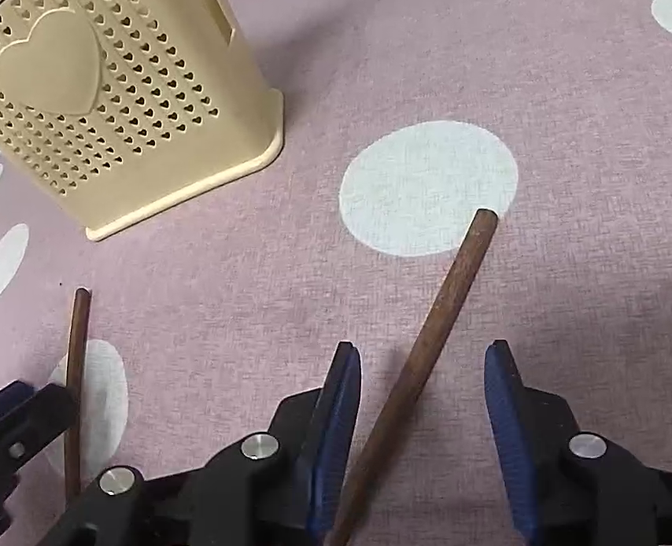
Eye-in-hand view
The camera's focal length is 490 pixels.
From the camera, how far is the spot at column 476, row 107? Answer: 7.6 in
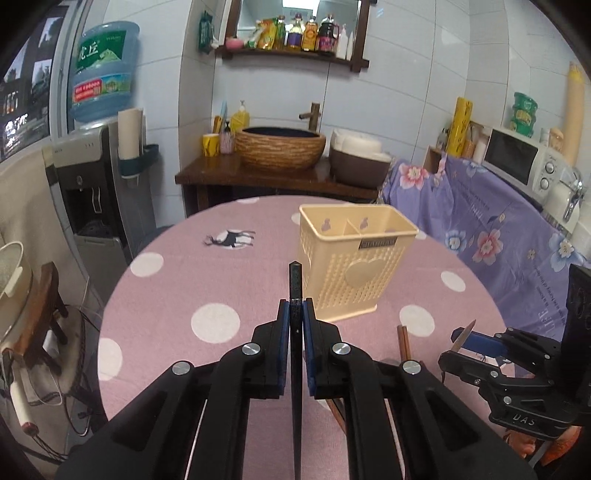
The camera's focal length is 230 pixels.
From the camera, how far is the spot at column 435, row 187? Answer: 31.4 in
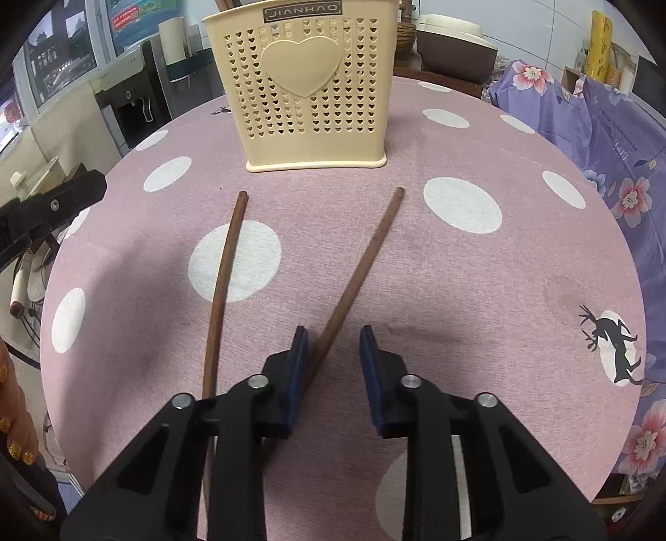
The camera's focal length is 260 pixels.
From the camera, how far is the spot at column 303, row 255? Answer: 6.4 in
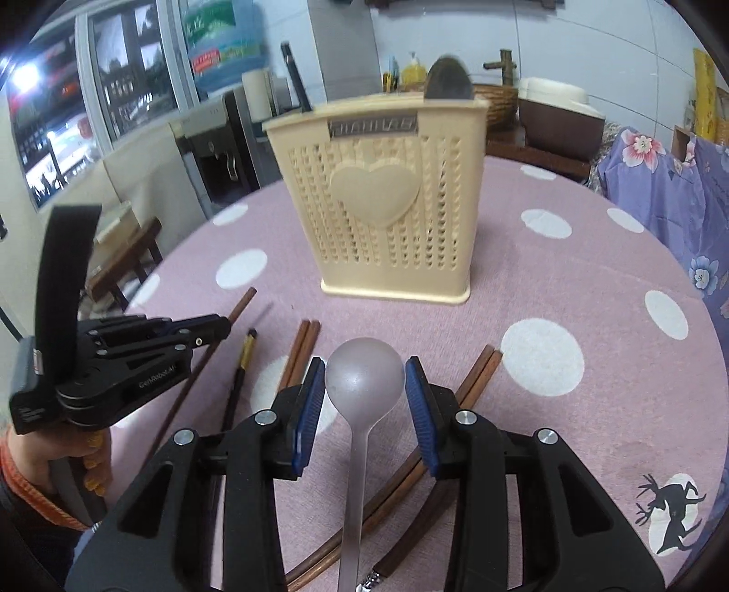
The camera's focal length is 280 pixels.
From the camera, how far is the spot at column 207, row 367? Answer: 8.3 in
